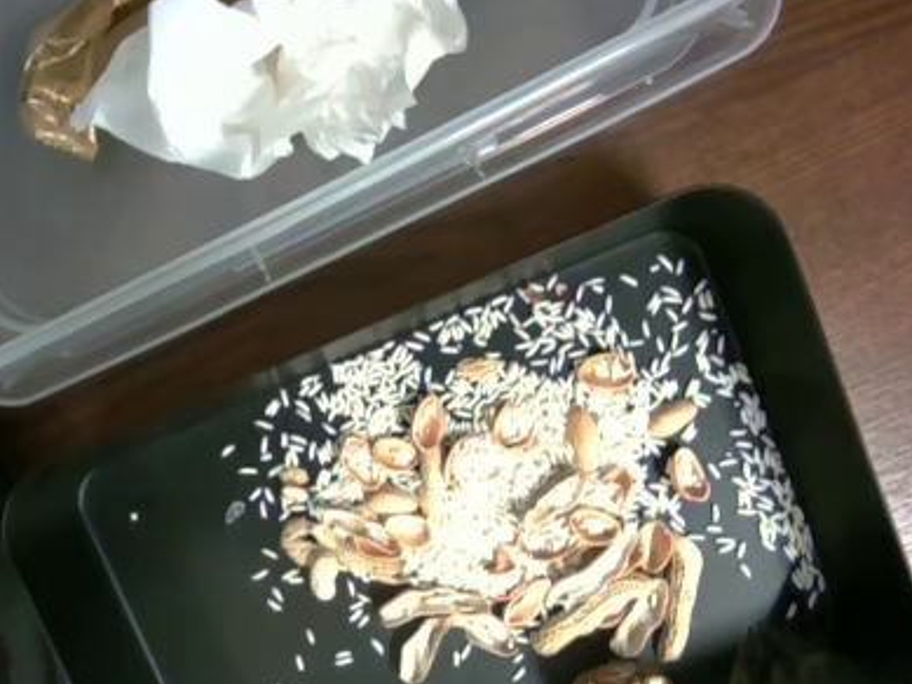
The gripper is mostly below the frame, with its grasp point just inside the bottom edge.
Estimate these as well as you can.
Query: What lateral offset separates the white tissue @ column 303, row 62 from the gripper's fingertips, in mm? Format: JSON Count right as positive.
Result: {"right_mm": -19}
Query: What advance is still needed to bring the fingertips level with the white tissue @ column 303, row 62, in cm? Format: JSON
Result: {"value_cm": 15.8}
